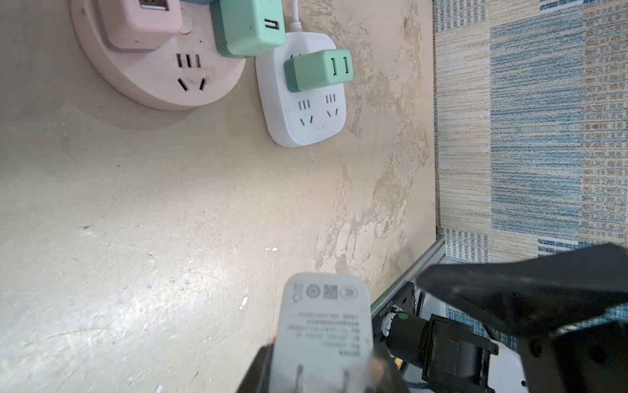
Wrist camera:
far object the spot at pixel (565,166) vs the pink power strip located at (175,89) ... the spot at pixel (565,166)
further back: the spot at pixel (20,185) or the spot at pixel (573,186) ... the spot at pixel (573,186)
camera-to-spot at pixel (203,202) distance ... 0.235m
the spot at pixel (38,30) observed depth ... 0.153m
